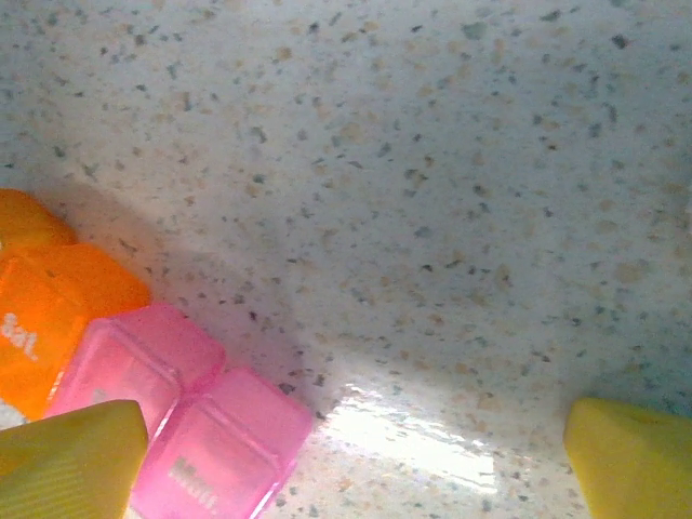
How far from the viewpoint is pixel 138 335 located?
10.1cm

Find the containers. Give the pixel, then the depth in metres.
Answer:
[141,378], 0.099 metres

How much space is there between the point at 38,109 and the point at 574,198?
0.470 ft

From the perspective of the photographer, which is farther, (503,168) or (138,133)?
(138,133)

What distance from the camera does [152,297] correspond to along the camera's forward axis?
119mm

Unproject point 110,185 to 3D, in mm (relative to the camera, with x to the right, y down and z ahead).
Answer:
(-66, -22, 117)

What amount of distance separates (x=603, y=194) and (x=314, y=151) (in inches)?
2.48

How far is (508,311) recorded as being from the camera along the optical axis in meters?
0.094

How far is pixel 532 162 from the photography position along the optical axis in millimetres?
88

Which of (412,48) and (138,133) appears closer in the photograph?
(412,48)

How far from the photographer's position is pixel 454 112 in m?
0.091

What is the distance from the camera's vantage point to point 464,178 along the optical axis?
0.302 feet

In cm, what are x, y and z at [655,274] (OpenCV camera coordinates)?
(6.2, 0.2, 8.5)

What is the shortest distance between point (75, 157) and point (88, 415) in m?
0.076

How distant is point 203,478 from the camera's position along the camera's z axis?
0.317ft

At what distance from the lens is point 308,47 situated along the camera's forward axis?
0.318 feet

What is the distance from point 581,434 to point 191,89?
0.120m
